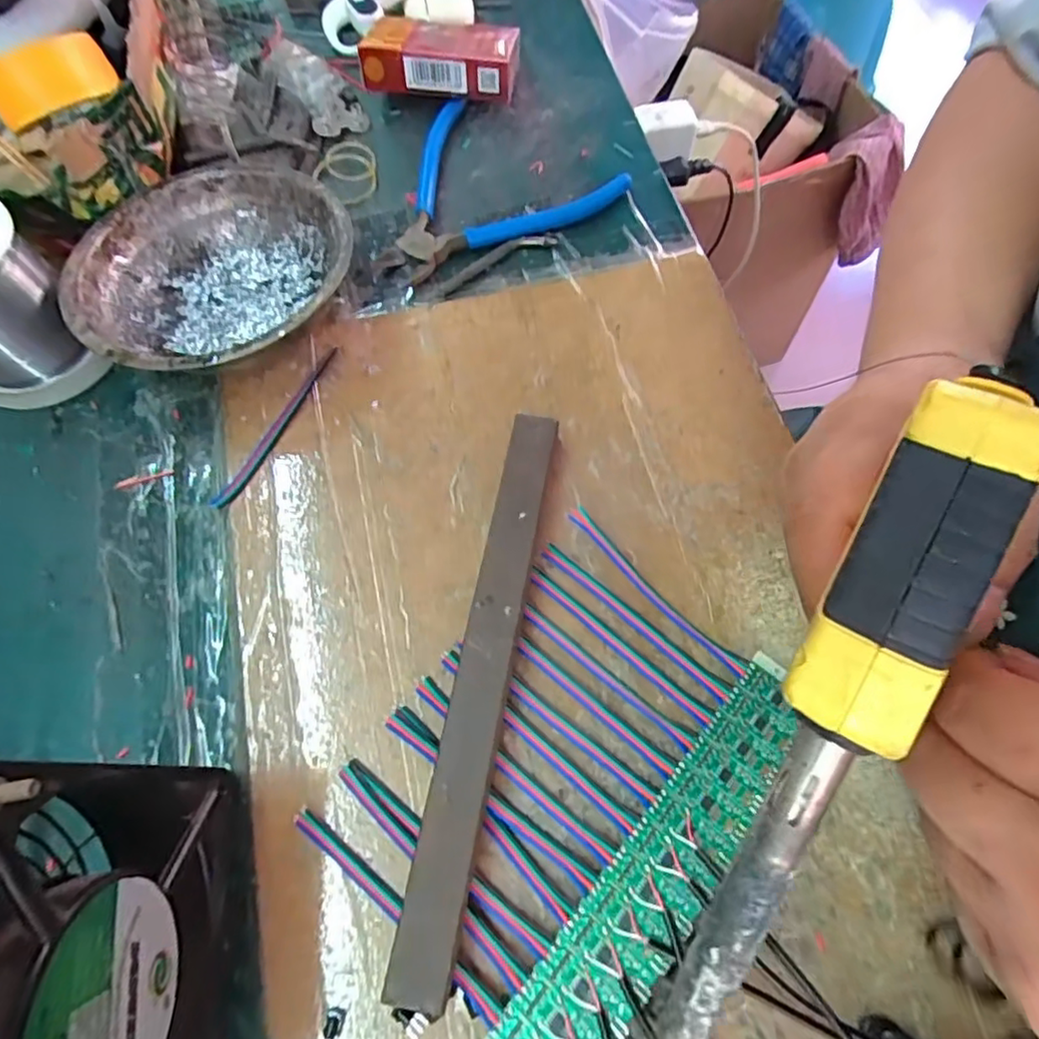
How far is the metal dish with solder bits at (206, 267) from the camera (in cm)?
30.2
